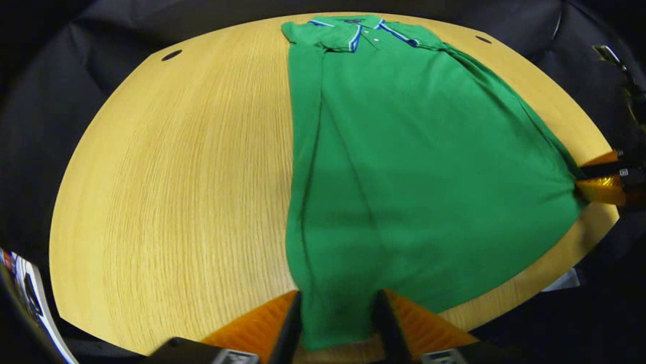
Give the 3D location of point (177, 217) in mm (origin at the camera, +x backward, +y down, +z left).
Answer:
(-168, 30, 124)

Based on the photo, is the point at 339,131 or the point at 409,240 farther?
the point at 339,131

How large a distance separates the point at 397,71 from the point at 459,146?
0.474 ft

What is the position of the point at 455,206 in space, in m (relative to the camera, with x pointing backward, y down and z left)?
(-0.160, 0.019, -0.103)

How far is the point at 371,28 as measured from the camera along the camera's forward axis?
369 millimetres

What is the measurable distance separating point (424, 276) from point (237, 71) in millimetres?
352

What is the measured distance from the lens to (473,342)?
61 millimetres

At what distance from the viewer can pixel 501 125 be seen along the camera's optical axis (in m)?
0.203

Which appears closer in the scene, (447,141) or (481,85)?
(447,141)

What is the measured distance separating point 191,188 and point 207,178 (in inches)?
0.69

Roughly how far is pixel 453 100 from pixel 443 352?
270 millimetres

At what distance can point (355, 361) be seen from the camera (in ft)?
0.364

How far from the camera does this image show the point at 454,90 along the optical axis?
0.773 feet

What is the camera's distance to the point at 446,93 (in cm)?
23.3

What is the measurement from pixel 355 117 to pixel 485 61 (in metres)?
0.374

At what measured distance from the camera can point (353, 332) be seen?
0.121 meters

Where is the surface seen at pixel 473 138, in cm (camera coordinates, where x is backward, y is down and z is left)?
(-19.4, -5.3, -14.7)

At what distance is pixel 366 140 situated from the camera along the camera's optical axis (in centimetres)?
19.6

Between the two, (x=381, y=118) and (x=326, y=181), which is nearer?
(x=326, y=181)

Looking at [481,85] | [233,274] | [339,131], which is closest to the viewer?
[233,274]

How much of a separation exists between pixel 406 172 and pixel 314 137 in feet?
0.278

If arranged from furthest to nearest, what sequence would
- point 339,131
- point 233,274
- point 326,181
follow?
point 339,131 → point 326,181 → point 233,274

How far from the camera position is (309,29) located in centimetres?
37.3
